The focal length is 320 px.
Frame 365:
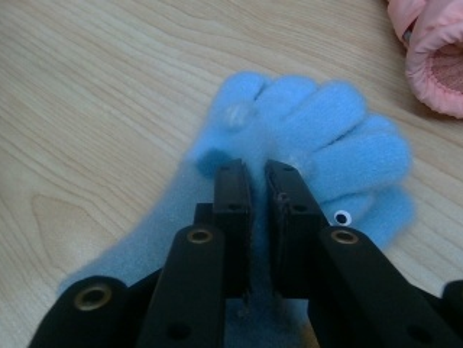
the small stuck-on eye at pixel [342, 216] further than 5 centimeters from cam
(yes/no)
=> yes
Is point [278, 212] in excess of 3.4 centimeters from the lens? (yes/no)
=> yes
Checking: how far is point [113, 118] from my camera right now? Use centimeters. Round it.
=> about 15 centimeters
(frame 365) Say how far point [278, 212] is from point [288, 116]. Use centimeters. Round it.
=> about 4 centimeters
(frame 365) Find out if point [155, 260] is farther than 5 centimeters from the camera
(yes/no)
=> yes
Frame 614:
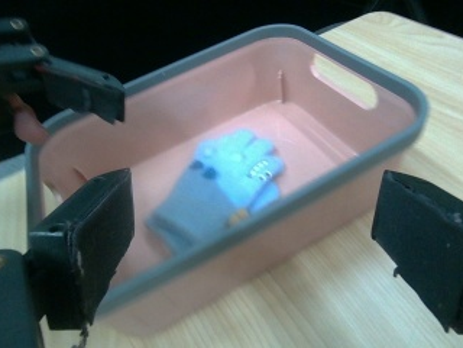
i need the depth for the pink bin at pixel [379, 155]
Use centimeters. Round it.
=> about 19 centimeters
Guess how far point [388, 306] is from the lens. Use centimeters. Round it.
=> about 21 centimeters
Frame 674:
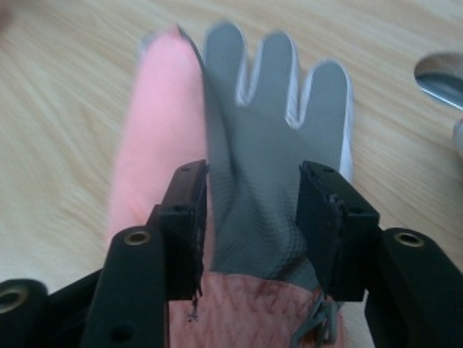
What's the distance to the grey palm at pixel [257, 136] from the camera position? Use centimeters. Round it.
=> about 13 centimeters
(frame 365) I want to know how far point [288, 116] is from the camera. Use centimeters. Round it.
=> about 11 centimeters
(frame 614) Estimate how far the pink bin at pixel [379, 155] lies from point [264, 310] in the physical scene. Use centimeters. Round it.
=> about 13 centimeters
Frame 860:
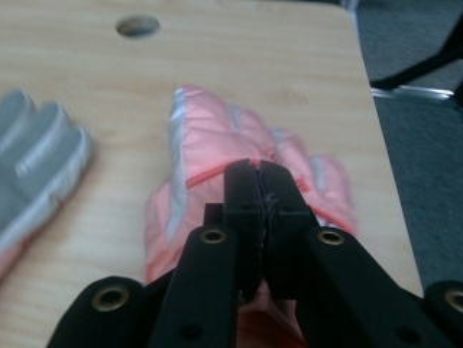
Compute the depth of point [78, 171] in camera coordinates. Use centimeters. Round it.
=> about 22 centimeters
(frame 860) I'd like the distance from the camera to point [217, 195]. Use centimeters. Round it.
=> about 12 centimeters
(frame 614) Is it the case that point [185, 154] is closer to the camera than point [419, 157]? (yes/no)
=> no
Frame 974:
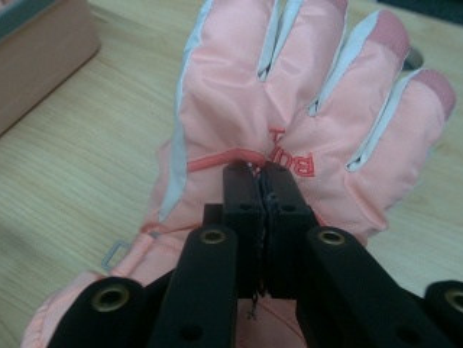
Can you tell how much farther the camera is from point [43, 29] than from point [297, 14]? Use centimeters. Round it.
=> about 14 centimeters
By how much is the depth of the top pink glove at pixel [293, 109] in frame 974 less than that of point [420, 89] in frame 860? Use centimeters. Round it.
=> 112 centimeters
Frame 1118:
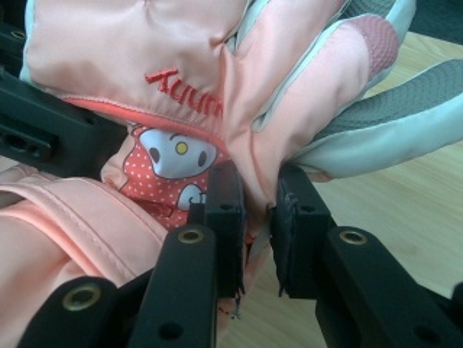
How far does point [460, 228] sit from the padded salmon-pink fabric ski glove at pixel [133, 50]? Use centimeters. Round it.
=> about 27 centimeters
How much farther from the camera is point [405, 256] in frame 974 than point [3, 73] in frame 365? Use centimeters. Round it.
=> 6 centimeters
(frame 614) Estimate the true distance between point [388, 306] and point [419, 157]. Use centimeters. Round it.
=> about 14 centimeters
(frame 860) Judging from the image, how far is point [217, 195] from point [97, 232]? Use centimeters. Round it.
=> about 12 centimeters
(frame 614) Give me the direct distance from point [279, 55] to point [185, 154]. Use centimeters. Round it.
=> about 14 centimeters
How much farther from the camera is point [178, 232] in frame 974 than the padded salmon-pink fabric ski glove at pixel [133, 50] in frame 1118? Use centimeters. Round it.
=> 4 centimeters
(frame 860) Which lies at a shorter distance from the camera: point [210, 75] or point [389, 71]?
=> point [210, 75]
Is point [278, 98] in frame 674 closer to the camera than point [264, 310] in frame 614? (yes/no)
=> yes
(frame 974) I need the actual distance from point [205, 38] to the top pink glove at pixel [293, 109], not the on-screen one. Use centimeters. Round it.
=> about 4 centimeters
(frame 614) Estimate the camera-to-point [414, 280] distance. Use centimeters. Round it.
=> about 8 centimeters
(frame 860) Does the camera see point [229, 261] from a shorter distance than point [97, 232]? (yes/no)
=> yes
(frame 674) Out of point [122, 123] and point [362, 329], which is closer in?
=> point [362, 329]
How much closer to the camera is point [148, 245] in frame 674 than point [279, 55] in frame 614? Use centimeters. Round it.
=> 26 centimeters
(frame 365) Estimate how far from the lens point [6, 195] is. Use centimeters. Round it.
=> about 13 centimeters
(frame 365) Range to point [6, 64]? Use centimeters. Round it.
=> about 17 centimeters
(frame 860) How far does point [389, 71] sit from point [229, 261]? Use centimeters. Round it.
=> about 149 centimeters
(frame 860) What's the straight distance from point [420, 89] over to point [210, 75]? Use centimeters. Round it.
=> about 123 centimeters
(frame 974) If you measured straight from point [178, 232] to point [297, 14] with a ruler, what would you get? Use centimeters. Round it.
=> about 10 centimeters
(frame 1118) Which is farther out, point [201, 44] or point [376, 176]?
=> point [376, 176]
